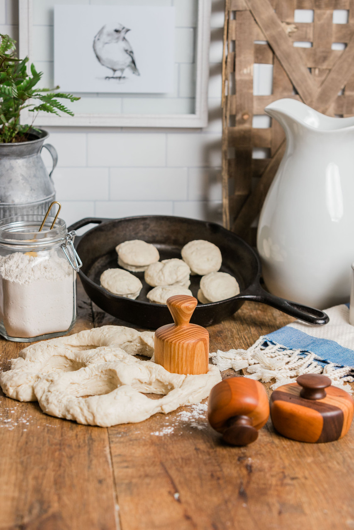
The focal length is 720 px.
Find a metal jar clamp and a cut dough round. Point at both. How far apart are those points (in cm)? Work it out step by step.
Metal jar clamp: pixel (71, 251), depth ~ 107.4 cm
Cut dough round: pixel (166, 292), depth ~ 108.2 cm
Difference in the image plane ~ 15.5 cm
Depth difference = 108.2 - 107.4 = 0.8 cm
Distance = sqrt(difference in the image plane**2 + depth difference**2) = sqrt(15.5**2 + 0.8**2) = 15.5 cm
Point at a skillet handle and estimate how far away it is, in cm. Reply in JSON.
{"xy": [286, 306], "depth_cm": 102.2}
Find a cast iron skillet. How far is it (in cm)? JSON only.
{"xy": [170, 247], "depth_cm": 130.4}
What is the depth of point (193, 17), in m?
1.252
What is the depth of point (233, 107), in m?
1.275
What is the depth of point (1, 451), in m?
0.809
